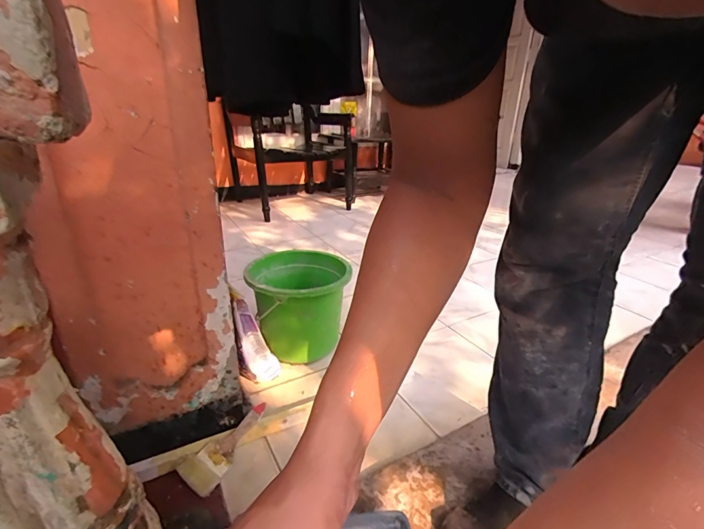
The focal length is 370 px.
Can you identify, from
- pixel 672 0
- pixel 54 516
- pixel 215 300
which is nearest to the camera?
pixel 672 0

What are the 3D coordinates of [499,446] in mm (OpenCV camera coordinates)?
(226, 278, 568)

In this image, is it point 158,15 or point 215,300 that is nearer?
point 158,15

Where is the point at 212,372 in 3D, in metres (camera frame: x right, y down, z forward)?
(-0.257, 0.199, 0.683)

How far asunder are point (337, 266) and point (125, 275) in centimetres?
59.3

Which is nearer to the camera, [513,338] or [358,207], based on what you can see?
[513,338]

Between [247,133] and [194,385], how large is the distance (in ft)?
7.12

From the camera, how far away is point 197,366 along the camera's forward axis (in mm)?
669

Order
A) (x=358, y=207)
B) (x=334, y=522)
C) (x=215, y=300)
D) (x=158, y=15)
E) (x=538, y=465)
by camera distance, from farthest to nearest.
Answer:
(x=358, y=207) → (x=215, y=300) → (x=538, y=465) → (x=158, y=15) → (x=334, y=522)

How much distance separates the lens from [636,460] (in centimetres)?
17.5

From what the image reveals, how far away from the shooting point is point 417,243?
1.058 ft

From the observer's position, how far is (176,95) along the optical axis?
51.6 cm

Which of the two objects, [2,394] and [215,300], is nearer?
[2,394]

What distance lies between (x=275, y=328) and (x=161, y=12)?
0.64m

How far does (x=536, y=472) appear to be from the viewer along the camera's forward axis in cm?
53.9

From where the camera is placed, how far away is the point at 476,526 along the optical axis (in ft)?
1.81

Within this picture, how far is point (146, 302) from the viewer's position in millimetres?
588

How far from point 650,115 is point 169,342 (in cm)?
71.7

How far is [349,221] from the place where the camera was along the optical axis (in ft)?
7.48

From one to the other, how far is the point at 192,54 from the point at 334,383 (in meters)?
0.48

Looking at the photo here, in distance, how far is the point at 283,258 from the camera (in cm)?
103.2

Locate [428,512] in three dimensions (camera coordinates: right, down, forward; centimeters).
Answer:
(12.3, 39.5, 59.3)

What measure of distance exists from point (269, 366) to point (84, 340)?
15.88 inches
